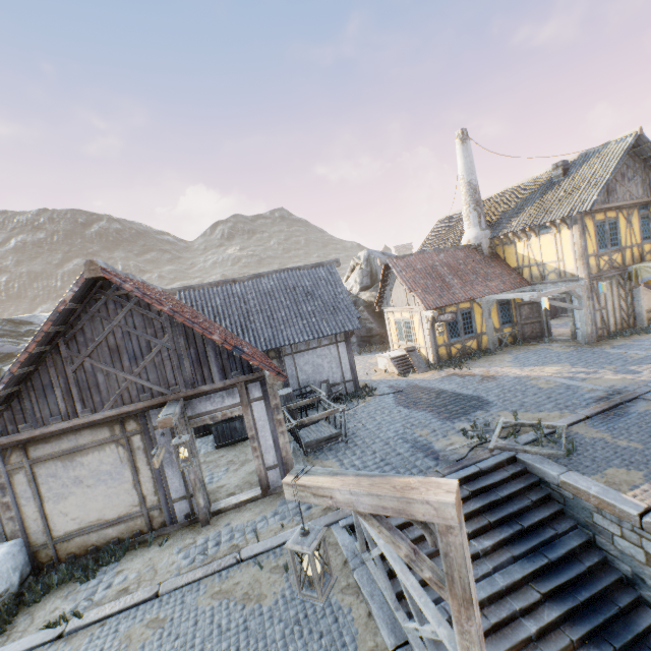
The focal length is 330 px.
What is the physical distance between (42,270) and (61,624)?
9758cm

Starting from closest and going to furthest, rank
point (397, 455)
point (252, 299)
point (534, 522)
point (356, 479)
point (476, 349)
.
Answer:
point (356, 479), point (534, 522), point (397, 455), point (252, 299), point (476, 349)

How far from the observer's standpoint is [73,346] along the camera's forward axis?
6.55 meters

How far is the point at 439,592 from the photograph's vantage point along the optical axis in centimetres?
256

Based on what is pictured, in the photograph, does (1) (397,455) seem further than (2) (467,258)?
No

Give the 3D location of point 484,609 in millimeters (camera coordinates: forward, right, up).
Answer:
(5625, 2751, -4913)

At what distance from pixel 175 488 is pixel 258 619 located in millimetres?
3579

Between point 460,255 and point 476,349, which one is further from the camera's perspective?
point 460,255

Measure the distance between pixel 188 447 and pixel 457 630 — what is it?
196 inches

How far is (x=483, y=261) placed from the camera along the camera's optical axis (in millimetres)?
18203

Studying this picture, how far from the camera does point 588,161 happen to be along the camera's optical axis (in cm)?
1548

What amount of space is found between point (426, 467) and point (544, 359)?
9.49 metres

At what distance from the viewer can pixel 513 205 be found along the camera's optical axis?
18.4 metres

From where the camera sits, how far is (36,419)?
20.9 feet

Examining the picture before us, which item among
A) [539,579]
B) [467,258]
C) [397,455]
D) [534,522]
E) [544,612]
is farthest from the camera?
[467,258]

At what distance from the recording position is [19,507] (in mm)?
6582

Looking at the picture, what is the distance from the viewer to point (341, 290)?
47.8 feet

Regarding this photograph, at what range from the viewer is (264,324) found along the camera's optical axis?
42.7 feet

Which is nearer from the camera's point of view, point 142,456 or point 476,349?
point 142,456

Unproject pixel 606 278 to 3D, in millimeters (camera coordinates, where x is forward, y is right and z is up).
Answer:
(15070, 13022, 2190)

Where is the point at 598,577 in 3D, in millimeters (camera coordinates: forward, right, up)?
(5973, 5011, -4619)

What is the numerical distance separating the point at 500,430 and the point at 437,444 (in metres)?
1.68

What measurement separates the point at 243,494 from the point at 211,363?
3462 mm
